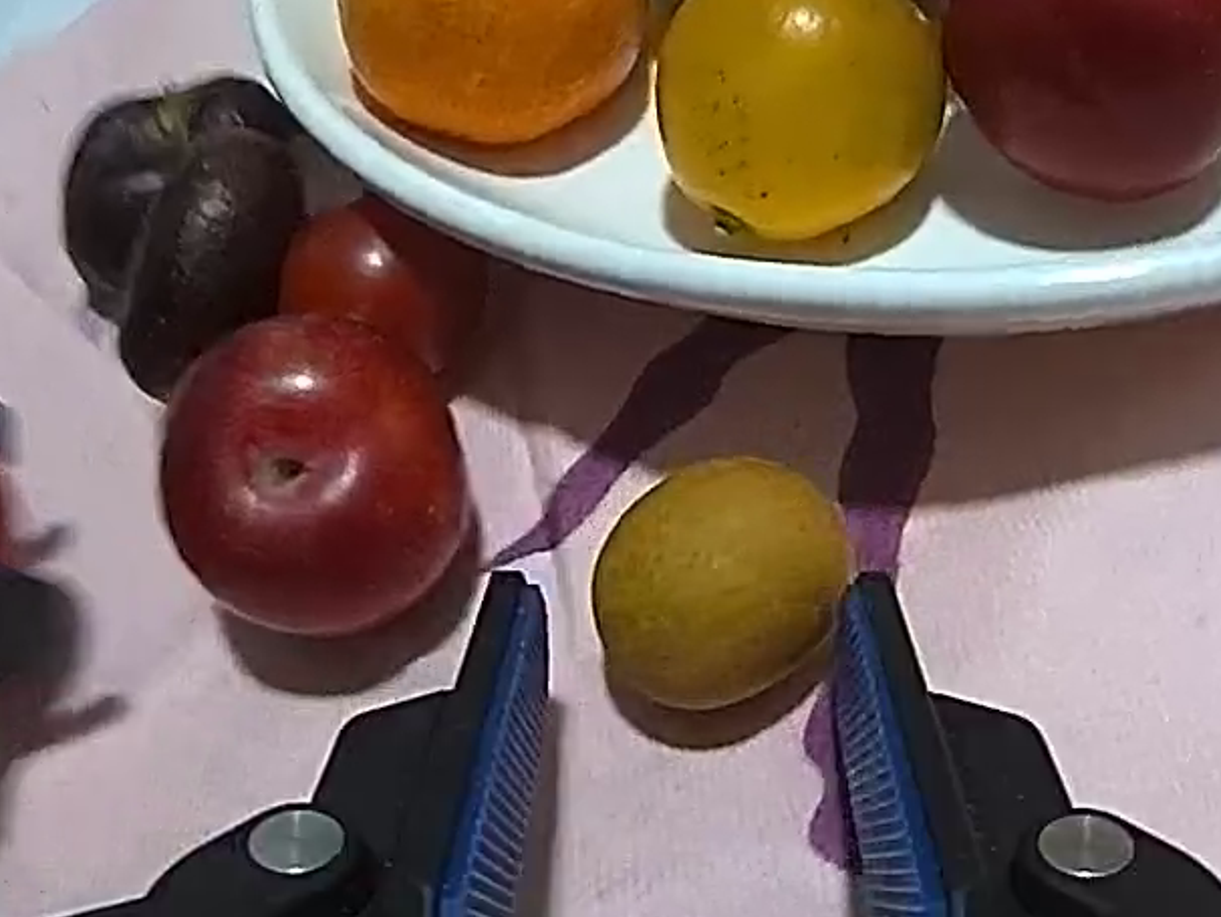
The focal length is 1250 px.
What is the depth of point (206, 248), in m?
0.161
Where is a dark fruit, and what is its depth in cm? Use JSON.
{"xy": [220, 228], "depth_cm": 16.2}
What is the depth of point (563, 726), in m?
0.138
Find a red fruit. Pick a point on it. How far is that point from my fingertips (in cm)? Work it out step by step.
Where the fingertips would meet: at (704, 640), depth ≈ 12.9 cm
Red fruit: at (309, 448), depth ≈ 13.4 cm
Ahead = object depth - fingertip depth = 13.4 - 12.9 = 0.5 cm
Right of the fingertips ≈ -4.4 cm
Down from the fingertips ≈ -2.0 cm
Distance = √(ahead² + right² + down²) = √(0.5² + (-4.4)² + (-2.0)²) = 4.9 cm
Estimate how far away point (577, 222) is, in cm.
17.6
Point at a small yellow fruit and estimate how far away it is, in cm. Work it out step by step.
Pixel: (724, 575)
Edges: (595, 614), (849, 550)
Span in pixels = √((849 - 595)² + (614 - 550)²) = 262 px
Real span ≈ 2.7 cm
Depth = focal length · real span / span in pixels = 1250 · 2.7 / 262 = 12.9 cm
